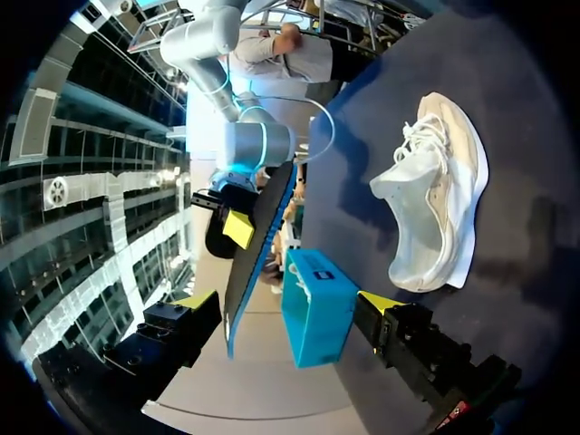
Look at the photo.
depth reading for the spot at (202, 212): 2.4 m.
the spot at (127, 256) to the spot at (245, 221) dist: 5.4 m.
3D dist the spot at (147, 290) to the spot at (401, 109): 6.6 m.
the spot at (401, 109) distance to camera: 0.3 m.
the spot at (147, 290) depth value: 4.5 m.
